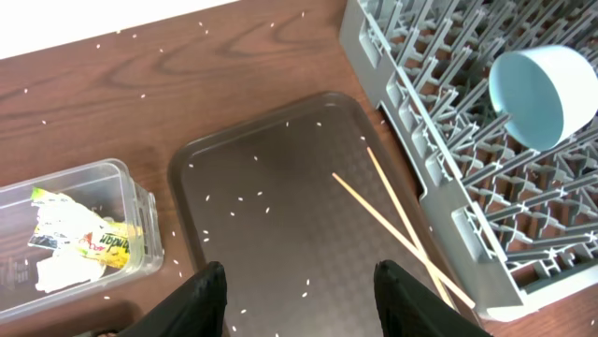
required vertical fingertip shift to the light blue cup, wrist frame	up: 14 millimetres
the light blue cup offset left or right of the fingertips	right: 253 millimetres
the black tray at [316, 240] horizontal side vs hand	right
the light blue cup depth from viewpoint	313 millimetres
